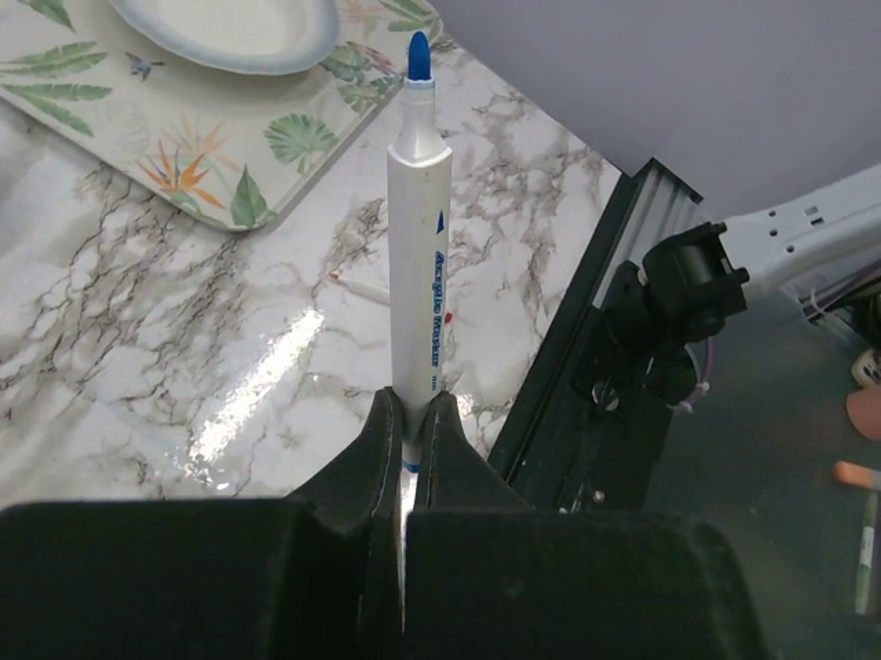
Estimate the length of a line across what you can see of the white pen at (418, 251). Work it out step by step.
Physical size ≈ 1.2 cm
Edges: (388, 251), (448, 251)
Size in the image = 448 - 388 = 60 px
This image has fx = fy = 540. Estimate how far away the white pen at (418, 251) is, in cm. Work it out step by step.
Depth = focal length · physical size / size in the image = 540 · 1.2 / 60 = 10.8 cm
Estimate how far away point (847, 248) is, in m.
0.408
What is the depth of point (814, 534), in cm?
56.3
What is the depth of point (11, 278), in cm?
35.8
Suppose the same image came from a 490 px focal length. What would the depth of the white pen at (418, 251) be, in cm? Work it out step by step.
Depth = focal length · physical size / size in the image = 490 · 1.2 / 60 = 9.8 cm
